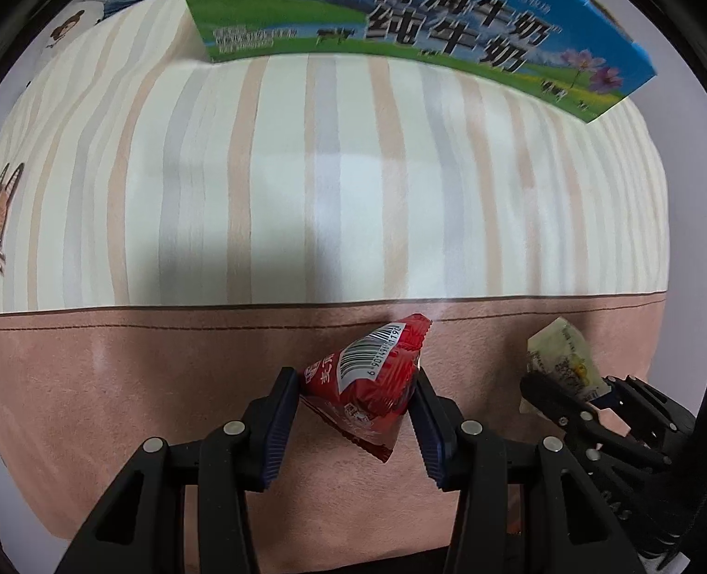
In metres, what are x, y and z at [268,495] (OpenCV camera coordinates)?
(-0.052, 0.127, 0.135)

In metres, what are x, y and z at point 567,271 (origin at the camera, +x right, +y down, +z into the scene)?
(0.144, -0.012, 0.154)

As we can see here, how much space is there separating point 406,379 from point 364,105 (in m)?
0.141

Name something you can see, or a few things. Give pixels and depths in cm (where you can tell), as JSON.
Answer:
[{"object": "red packet", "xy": [372, 378], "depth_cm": 8.9}, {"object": "milk box", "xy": [423, 36]}, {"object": "striped cloth", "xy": [330, 179], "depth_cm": 13.5}]

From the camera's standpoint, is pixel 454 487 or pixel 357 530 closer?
pixel 454 487

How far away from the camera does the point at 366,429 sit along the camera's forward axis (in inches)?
3.64

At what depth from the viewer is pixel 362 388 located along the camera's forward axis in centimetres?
8.8

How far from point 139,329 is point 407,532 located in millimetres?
226

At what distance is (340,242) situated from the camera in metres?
0.136

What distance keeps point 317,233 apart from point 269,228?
0.075ft

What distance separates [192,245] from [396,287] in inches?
4.13

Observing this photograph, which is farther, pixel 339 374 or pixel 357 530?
pixel 357 530

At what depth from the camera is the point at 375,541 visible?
14.8 cm

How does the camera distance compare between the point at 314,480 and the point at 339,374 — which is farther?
the point at 314,480

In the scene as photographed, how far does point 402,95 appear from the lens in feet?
0.462

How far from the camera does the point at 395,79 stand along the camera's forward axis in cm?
14.0

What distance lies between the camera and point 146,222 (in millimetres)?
121

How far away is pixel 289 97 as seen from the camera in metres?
0.131
